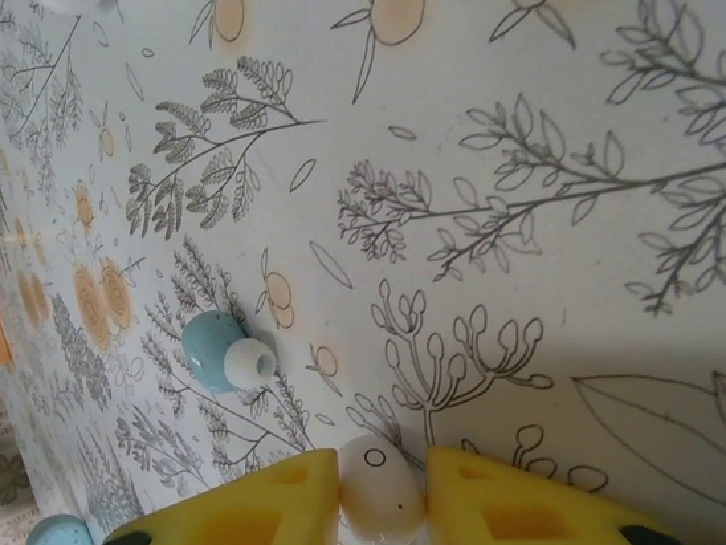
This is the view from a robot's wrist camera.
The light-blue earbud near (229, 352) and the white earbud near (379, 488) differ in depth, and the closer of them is the white earbud.
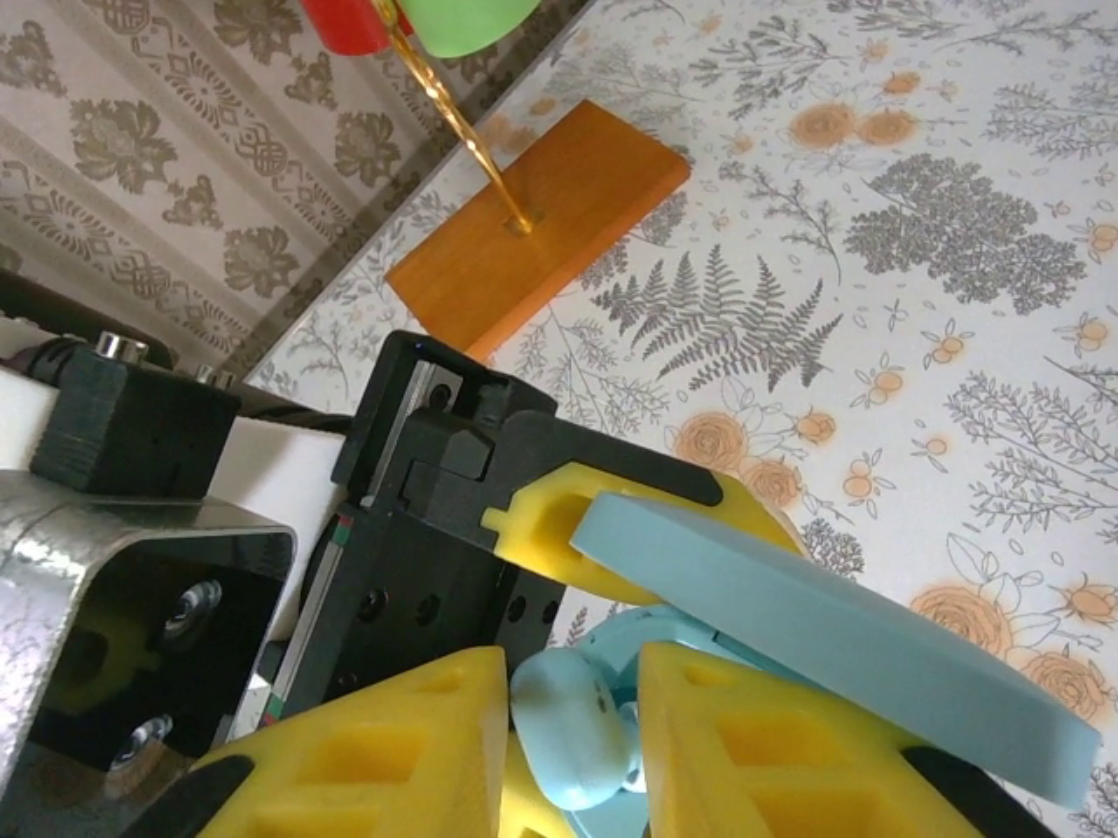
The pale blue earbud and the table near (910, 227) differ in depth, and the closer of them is the pale blue earbud.
